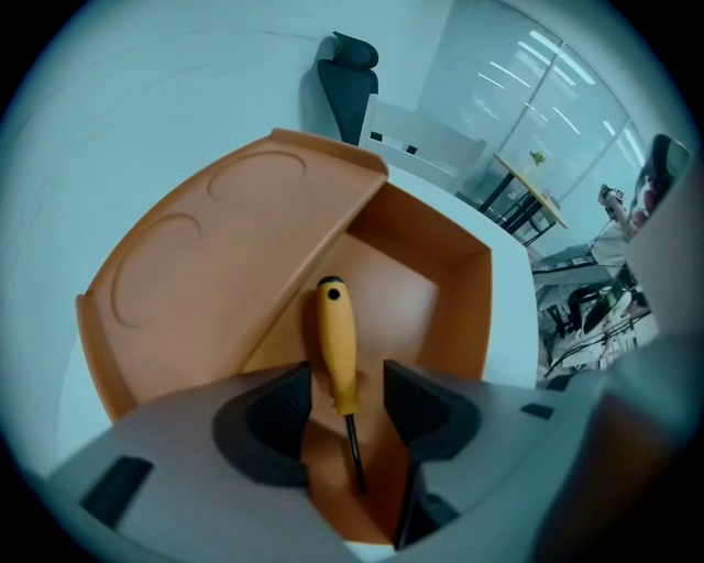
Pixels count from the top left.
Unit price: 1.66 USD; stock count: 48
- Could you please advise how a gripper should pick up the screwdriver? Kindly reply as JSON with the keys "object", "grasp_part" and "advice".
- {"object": "screwdriver", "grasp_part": "handle", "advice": "Please close the jaws gently around the sides of the handle, then lift it straight up so it clears the box walls."}
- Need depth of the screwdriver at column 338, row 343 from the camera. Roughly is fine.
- Looks like 100 mm.
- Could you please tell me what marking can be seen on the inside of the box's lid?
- Curved, arc-shaped outlines
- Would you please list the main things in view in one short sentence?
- I can see a screwdriver in an open box on a white table, with chairs, a small table with a plant, and some cluttered equipment in the background.
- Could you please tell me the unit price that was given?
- The unit price given is 1.66 USD.
